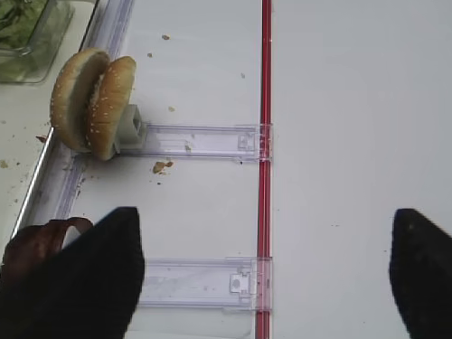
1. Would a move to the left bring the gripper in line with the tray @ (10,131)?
Yes.
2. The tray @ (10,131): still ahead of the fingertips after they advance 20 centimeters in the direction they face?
Yes.
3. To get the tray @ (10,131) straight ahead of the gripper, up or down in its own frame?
Down.
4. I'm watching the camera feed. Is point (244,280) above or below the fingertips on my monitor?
Below.
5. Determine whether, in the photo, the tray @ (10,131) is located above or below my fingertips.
Above.
